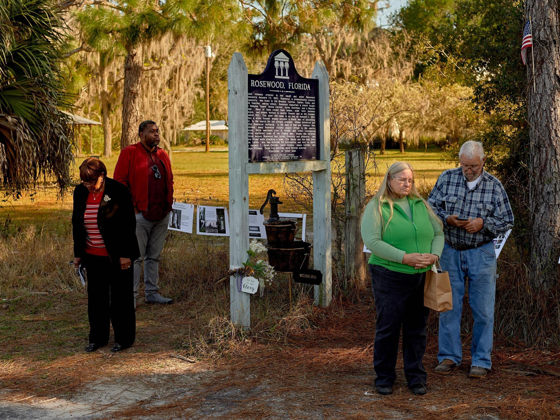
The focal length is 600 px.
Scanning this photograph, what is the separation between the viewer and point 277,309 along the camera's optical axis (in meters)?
6.00

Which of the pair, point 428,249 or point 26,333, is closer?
point 428,249

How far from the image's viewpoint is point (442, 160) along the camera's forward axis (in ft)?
59.8

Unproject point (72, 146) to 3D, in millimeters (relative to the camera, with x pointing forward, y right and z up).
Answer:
(9648, -3321, 1016)

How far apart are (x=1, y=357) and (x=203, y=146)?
72708mm

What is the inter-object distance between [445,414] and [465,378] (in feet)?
2.33

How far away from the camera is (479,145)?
4.34 metres

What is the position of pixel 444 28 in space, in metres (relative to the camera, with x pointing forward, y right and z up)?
(45.00, 12.29, 13.58)

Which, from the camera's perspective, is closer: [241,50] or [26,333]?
[26,333]

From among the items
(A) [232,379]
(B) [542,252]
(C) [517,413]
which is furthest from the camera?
(B) [542,252]

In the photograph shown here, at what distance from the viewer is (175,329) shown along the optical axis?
19.2 feet

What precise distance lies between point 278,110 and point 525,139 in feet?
11.6

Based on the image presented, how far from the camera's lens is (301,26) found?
19.4 m

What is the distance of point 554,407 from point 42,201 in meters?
15.5

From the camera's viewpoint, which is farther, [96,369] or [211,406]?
[96,369]

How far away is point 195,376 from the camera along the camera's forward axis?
182 inches

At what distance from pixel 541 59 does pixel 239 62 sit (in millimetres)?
2730

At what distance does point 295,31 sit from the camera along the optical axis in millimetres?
19547

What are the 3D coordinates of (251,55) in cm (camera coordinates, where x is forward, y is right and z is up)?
(1923, -91, 493)

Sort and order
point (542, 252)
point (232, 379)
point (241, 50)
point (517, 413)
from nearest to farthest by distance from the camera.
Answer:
point (517, 413) → point (232, 379) → point (542, 252) → point (241, 50)

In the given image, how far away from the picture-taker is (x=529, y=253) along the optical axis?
18.8ft

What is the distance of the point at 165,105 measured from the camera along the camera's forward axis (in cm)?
3697

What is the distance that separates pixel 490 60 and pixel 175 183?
46.2 feet
